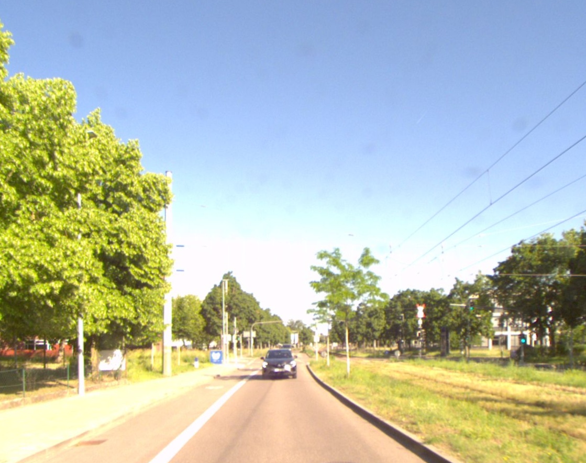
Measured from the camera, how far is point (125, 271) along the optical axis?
20.7 metres

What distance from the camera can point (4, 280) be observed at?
9819 mm

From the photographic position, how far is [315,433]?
9.06 meters

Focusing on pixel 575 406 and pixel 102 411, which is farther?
pixel 575 406

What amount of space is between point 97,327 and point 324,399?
835 cm

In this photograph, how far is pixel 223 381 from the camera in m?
24.1

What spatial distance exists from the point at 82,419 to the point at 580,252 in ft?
150

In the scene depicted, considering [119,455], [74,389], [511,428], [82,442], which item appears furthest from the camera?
[74,389]

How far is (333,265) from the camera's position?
65.3 ft

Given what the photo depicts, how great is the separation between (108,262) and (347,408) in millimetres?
12272

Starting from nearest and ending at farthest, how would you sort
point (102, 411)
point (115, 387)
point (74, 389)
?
point (102, 411)
point (74, 389)
point (115, 387)

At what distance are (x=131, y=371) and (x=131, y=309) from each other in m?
7.77

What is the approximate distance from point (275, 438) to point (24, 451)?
4258 mm

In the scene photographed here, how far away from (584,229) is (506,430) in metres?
44.7

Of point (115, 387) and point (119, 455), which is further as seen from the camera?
point (115, 387)

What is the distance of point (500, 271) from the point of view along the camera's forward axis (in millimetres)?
52579

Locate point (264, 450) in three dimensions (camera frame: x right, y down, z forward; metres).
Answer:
(-0.48, 3.62, 7.37)

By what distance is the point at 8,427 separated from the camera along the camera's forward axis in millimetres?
9224

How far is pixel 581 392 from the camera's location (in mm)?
16082

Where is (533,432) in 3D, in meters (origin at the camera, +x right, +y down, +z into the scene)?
(4.95, 4.07, 9.23)

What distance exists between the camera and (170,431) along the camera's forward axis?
9.30m

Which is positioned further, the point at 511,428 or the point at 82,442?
the point at 511,428

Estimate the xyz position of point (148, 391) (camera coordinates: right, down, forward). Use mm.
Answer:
(-5508, 5998, 17112)
